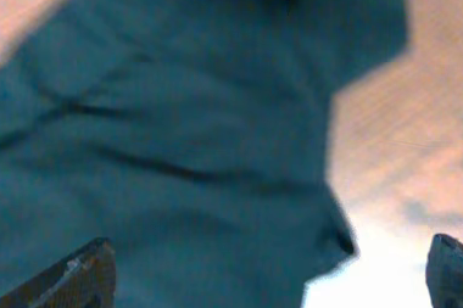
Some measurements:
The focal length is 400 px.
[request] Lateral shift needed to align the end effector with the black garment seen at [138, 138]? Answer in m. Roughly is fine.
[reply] 0.10 m to the left
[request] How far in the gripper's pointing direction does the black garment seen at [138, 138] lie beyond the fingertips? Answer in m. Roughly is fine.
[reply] about 0.19 m
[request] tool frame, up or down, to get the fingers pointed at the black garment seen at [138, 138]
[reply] down
